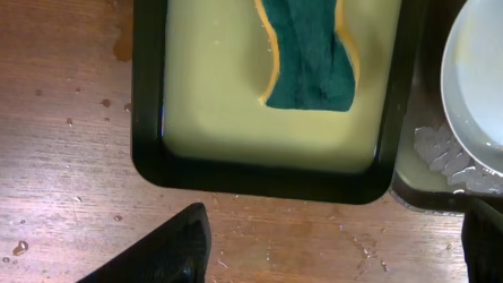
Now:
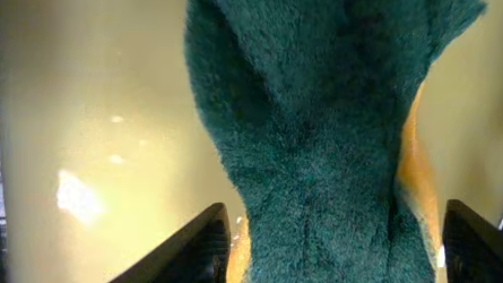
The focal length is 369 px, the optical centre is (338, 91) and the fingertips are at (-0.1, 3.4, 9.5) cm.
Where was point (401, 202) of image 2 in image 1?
[336, 37]
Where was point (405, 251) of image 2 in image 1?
[339, 56]
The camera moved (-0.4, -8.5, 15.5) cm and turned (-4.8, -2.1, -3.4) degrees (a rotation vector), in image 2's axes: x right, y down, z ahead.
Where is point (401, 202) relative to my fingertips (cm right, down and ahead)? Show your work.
Match in image 1: (336, 37)
Lens distortion: small
Corrected for the turn = (336, 37) rotated by (4.8, 2.1, 3.4) degrees = (354, 5)
Disparity in y = 5 − 202 = -197 px
Pixels from centre = 5 − 91 = -86 px
Depth = (focal length × move down − pixels from centre × move ahead) ÷ disparity = (369 × (-8.5) − (-86) × 15.5) ÷ (-197) = (-3136.5 − (-1333)) ÷ (-197) = -1803.5 ÷ (-197) = 9.2 cm
Right of the camera = (x − centre x) × depth ÷ focal length = (401 − 338) × 9.2 ÷ 369 = 1.6 cm
Down from the camera = (y − centre y) × depth ÷ focal length = (202 − 91) × 9.2 ÷ 369 = 2.8 cm
From the fingertips = (right, down, depth) − fingertips = (1.6, 2.8, 9.2) − (-0.1, 3.4, 9.5) = (1.7, -0.6, -0.3) cm
Between the fingers? yes
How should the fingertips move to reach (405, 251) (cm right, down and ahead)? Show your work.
Match in image 1: (339, 56)
Lens distortion: small
Corrected for the turn = (339, 56) rotated by (4.8, 2.1, 3.4) degrees = (356, 25)
Disparity in y = 25 − 251 = -226 px
Pixels from centre = 25 − 91 = -66 px
Depth = (focal length × move down − pixels from centre × move ahead) ÷ disparity = (369 × (-8.5) − (-66) × 15.5) ÷ (-226) = (-3136.5 − (-1023)) ÷ (-226) = -2113.5 ÷ (-226) = 9.4 cm
Right of the camera = (x − centre x) × depth ÷ focal length = (405 − 338) × 9.4 ÷ 369 = 1.7 cm
Down from the camera = (y − centre y) × depth ÷ focal length = (251 − 91) × 9.4 ÷ 369 = 4.1 cm
From the fingertips = (right, down, depth) − fingertips = (1.7, 4.1, 9.4) − (-0.1, 3.4, 9.5) = (1.8, 0.7, -0.1) cm
Between the fingers? yes
